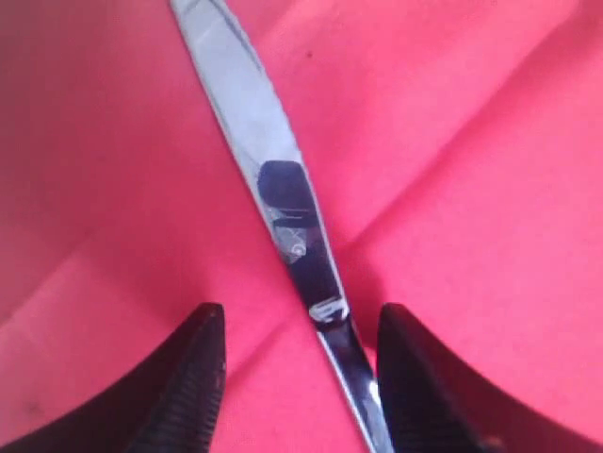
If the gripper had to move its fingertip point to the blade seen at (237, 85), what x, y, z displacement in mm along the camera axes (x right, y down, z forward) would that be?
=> (-16, -64, 2)
